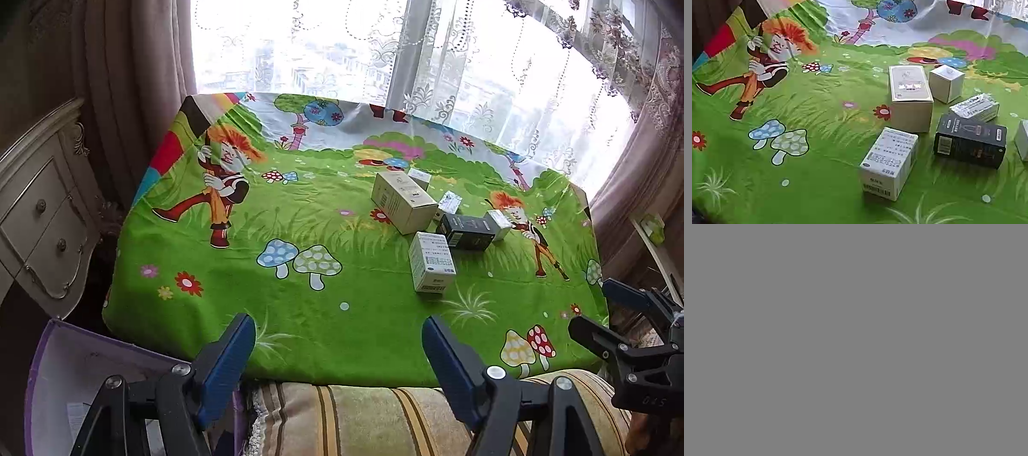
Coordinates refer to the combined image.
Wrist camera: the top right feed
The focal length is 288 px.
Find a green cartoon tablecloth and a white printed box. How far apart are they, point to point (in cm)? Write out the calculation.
Green cartoon tablecloth: at (824, 220), depth ≈ 28.5 cm
White printed box: at (889, 164), depth ≈ 29.0 cm
Difference across the image ≈ 9.0 cm
Depth difference = 29.0 - 28.5 = 0.5 cm
Straight-line distance = sqrt(difference across the image^2 + depth difference^2) = sqrt(9.0^2 + 0.5^2) = 9.0 cm
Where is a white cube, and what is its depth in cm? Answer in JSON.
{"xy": [945, 83], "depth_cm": 41.0}
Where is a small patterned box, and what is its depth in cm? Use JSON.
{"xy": [974, 108], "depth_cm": 38.5}
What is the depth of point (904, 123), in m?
0.37
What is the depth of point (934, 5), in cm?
62.0
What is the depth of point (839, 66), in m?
0.51
